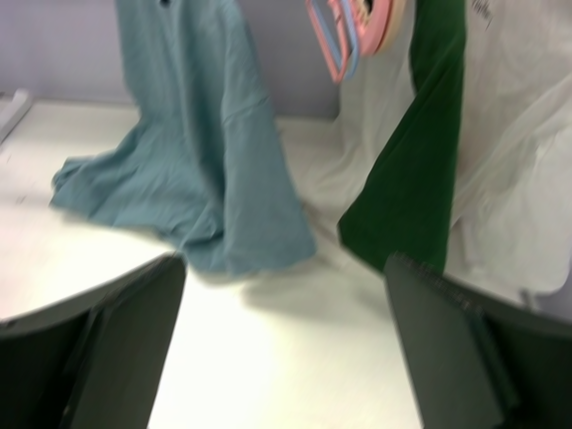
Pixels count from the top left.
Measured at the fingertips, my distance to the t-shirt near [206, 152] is 32 cm.
